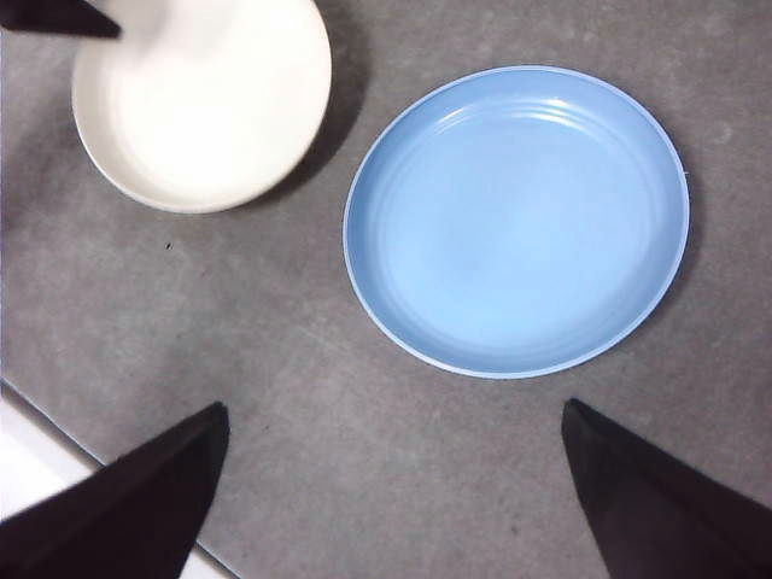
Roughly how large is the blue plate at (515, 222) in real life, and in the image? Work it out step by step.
Actual span ≈ 19.7 cm
Edge pixels: (344, 221), (686, 221)
Span in the image = 686 - 344 = 342 px
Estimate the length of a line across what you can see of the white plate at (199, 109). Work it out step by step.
Actual span ≈ 18.8 cm
Edge pixels: (72, 106), (325, 106)
Span in the image = 325 - 72 = 253 px
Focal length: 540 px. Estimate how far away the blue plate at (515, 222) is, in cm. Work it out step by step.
Distance from the camera = focal length · actual span / span in the image = 540 · 19.7 / 342 = 31.1 cm
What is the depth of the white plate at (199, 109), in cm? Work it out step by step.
Distance from the camera = focal length · actual span / span in the image = 540 · 18.8 / 253 = 40.1 cm
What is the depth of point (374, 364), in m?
0.344
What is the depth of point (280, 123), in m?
0.411
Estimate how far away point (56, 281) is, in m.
0.441
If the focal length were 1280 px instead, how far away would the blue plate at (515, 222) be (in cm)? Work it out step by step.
Distance from the camera = focal length · actual span / span in the image = 1280 · 19.7 / 342 = 73.7 cm
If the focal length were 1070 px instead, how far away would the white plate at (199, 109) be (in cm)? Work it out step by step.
Distance from the camera = focal length · actual span / span in the image = 1070 · 18.8 / 253 = 79.5 cm
